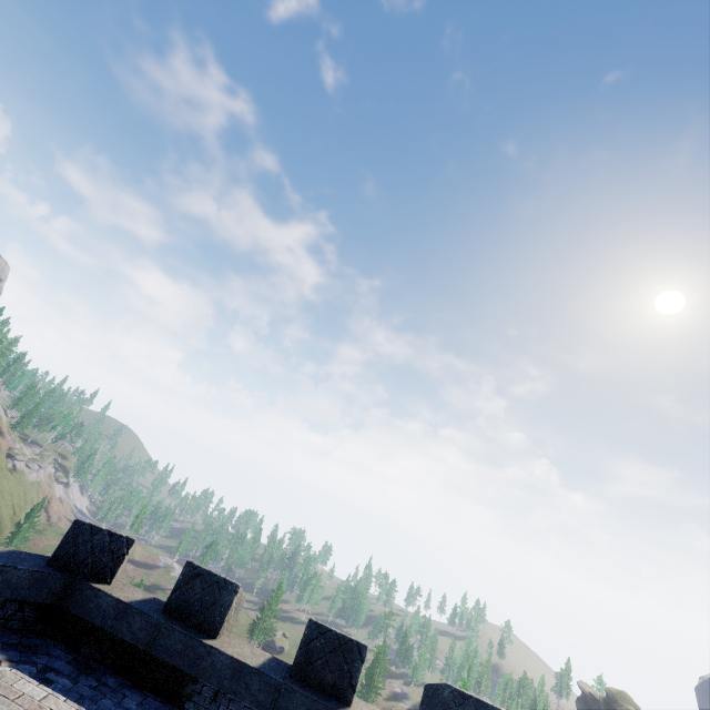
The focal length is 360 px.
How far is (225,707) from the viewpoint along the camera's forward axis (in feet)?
22.0

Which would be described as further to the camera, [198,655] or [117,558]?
[117,558]

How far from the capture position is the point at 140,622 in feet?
23.7

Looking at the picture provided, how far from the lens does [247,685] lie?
22.5ft

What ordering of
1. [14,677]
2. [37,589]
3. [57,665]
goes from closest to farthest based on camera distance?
1. [14,677]
2. [57,665]
3. [37,589]

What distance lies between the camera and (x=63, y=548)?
7.66m

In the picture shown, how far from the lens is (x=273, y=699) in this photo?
22.2 ft

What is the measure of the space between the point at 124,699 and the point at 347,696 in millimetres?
4078

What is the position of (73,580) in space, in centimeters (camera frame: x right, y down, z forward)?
(-595, 478, 751)

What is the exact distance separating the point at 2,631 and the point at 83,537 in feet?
5.88

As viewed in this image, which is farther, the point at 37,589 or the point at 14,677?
the point at 37,589

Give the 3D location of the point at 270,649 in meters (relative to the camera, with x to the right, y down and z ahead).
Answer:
(-18.93, 65.70, 79.19)

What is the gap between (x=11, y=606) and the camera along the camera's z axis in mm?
6895

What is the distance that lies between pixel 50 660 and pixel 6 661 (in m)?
0.68

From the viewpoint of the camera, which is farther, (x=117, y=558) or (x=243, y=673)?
(x=117, y=558)

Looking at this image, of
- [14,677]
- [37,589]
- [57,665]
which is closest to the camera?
[14,677]

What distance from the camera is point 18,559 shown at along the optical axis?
725 centimetres

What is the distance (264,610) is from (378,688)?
85.8 ft

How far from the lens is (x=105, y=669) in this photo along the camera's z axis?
6891 mm

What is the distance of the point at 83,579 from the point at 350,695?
604cm

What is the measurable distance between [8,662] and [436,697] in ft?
26.0

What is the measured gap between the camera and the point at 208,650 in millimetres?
7059

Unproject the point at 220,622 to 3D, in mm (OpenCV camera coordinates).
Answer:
(-2848, 5660, 7500)
